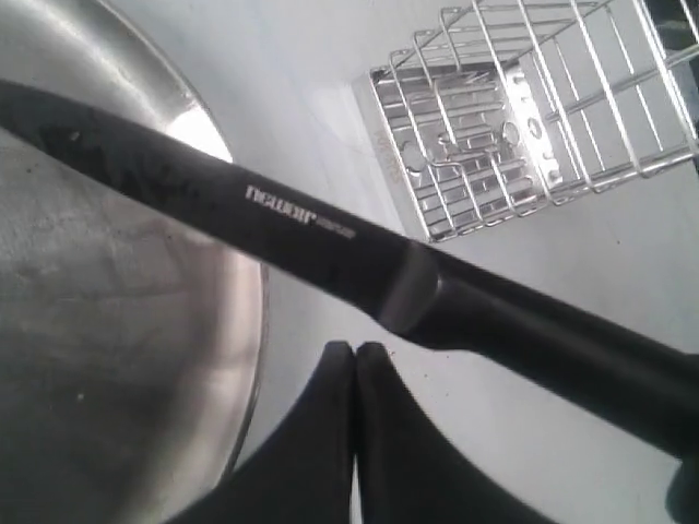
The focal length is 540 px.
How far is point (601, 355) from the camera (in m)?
0.111
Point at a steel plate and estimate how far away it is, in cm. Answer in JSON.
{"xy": [132, 317], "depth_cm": 20.5}
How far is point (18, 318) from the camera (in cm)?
18.4
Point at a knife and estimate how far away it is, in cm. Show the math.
Position in the image: (433, 299)
Opposite edges: (335, 296), (367, 221)
Size in pixels = √((367 − 335)² + (296 − 221)²) = 82 px
True size ≈ 1.9 cm
Depth = focal length × true size / size in pixels = 540 × 1.9 / 82 = 12.5 cm
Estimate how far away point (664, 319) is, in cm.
46.6
